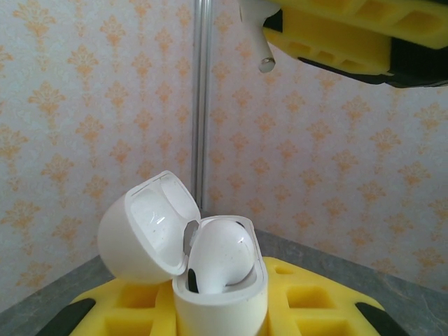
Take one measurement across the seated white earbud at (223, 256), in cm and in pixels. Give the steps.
Real span ≈ 1.5 cm
Opposite edges: (189, 256), (254, 256)
Span in pixels = 254 - 189 = 65 px
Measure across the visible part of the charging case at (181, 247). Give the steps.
Real span ≈ 3.9 cm
Opposite edges: (121, 197), (264, 316)
Span in pixels = √((264 - 121)² + (316 - 197)²) = 186 px
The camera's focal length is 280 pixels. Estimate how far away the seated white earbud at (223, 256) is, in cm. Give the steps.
Depth = focal length × real span / span in pixels = 280 × 1.5 / 65 = 6.5 cm
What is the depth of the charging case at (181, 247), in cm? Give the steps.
Depth = focal length × real span / span in pixels = 280 × 3.9 / 186 = 5.9 cm
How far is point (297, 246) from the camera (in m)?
0.686
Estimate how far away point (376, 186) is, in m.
0.629
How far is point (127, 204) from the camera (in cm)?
6.1
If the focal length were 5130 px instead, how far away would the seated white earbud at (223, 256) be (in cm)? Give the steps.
Depth = focal length × real span / span in pixels = 5130 × 1.5 / 65 = 118.4 cm
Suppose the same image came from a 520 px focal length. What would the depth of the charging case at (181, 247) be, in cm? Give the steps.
Depth = focal length × real span / span in pixels = 520 × 3.9 / 186 = 10.9 cm
